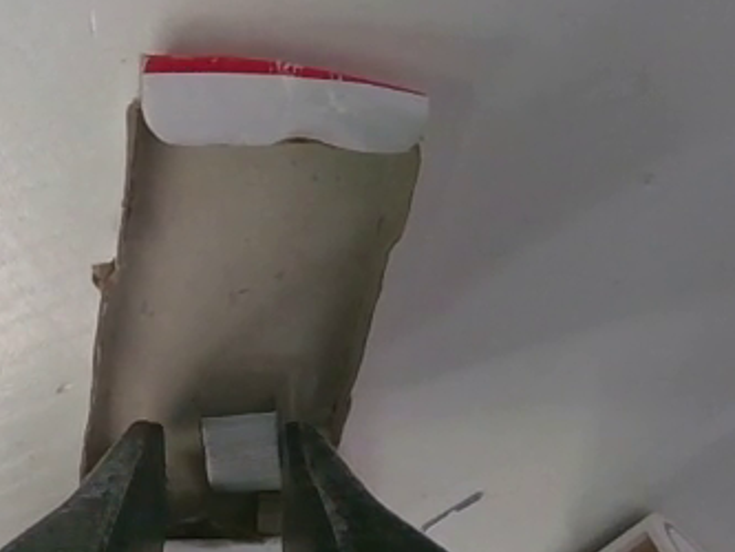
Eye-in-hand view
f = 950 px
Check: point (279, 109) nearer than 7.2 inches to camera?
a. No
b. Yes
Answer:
b. Yes
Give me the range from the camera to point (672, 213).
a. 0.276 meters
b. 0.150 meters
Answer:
b. 0.150 meters
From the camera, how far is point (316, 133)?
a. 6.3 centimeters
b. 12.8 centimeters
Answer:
b. 12.8 centimeters
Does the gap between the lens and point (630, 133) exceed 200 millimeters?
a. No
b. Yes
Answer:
a. No
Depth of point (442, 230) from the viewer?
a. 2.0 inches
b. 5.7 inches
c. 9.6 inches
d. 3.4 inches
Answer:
b. 5.7 inches
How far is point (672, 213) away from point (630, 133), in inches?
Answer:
0.6 inches
